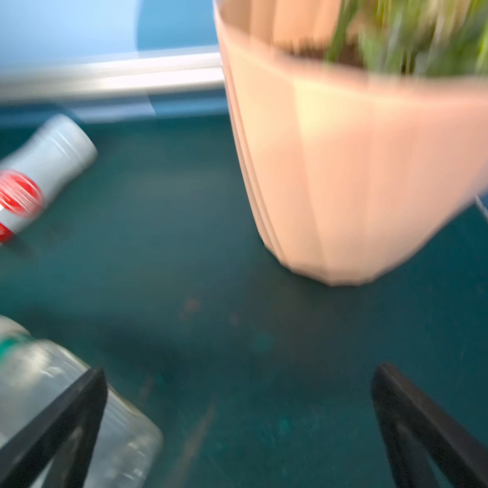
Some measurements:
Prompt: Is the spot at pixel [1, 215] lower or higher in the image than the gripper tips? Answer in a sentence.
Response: In the image, the spot at pixel [1, 215] appears higher than the gripper tips.

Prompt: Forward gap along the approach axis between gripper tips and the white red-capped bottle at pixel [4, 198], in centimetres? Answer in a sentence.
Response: Counting only the direction the gripper points, the white red-capped bottle at pixel [4, 198] is ahead of the jaw tips by 20.9 centimetres.

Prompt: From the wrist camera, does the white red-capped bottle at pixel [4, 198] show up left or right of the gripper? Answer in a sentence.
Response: Horizontally, the white red-capped bottle at pixel [4, 198] is offset from the gripper to the left.

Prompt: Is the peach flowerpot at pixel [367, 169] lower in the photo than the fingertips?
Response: No.

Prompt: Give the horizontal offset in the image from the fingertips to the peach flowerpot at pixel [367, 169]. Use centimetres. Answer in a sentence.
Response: The lateral move that lines the hand up with the peach flowerpot at pixel [367, 169] is 6.3 centimetres right.

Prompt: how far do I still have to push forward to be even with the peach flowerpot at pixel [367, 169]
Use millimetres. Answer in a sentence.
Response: The peach flowerpot at pixel [367, 169] lies ahead of the gripper tips, along the gripper axis, by 59 millimetres.

